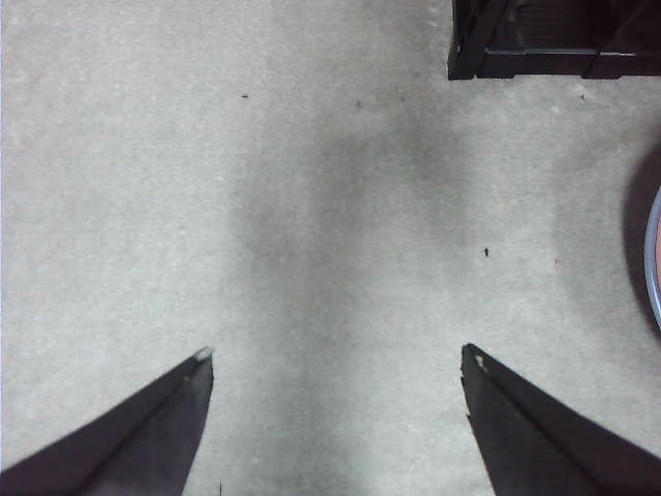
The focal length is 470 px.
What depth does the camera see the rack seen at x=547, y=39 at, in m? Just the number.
0.31
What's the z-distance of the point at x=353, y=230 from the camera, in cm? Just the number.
29
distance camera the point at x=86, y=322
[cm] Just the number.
28
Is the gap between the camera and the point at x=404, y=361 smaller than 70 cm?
yes
